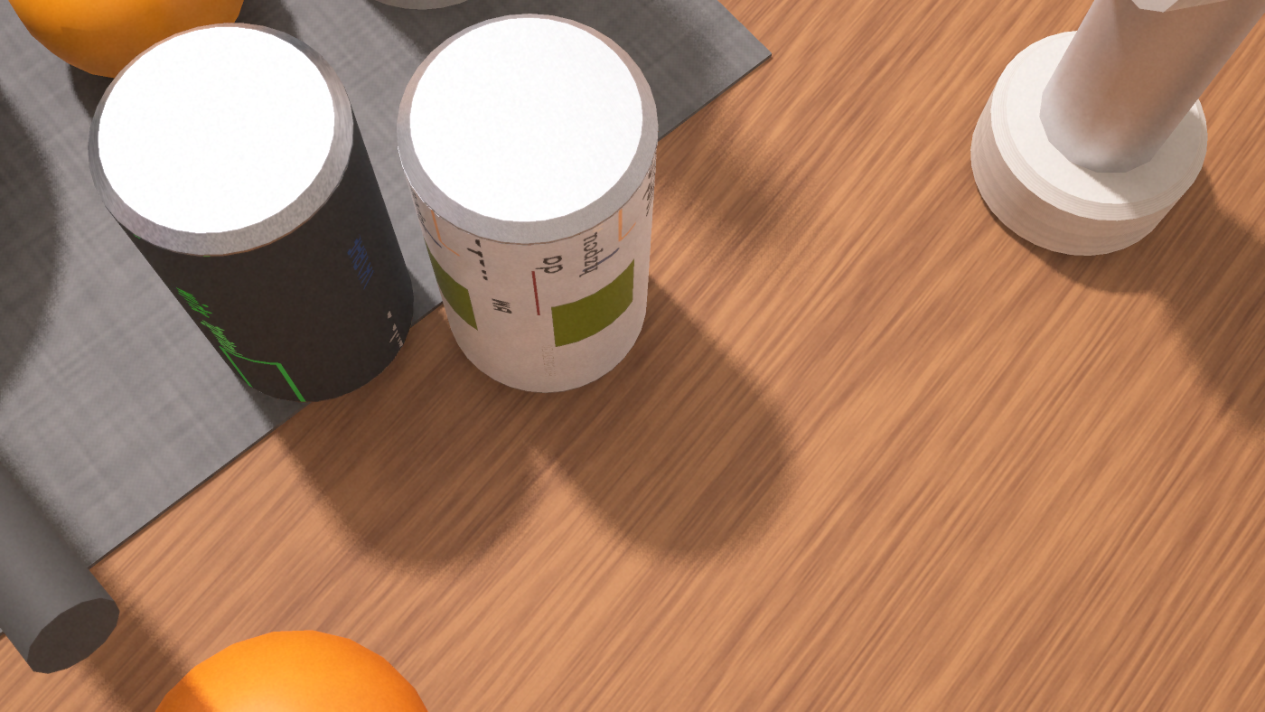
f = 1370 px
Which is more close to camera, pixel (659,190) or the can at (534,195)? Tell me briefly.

The can at (534,195), it seems.

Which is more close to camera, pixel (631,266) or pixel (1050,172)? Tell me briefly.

Pixel (631,266), it seems.

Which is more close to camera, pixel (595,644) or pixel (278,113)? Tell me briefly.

Pixel (278,113), it seems.

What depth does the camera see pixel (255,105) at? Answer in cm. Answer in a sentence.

I'd estimate 34.2 cm.

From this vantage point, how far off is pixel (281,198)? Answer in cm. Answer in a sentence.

I'd say 33.3 cm.

